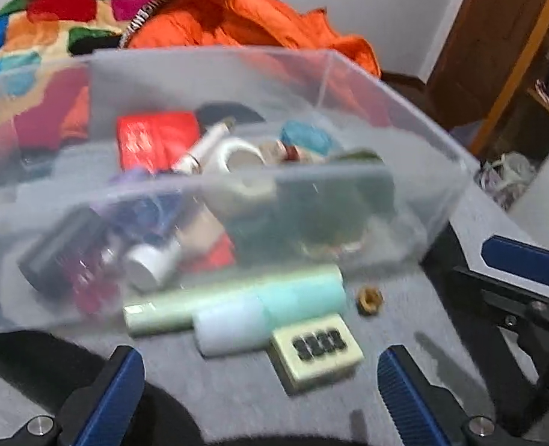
Input: checking depth order, pixel (508, 208) or the mahjong tile nearer the camera?
Output: The mahjong tile
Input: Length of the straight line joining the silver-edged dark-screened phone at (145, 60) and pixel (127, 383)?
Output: Not in this picture
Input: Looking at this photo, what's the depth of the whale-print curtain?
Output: Not in view
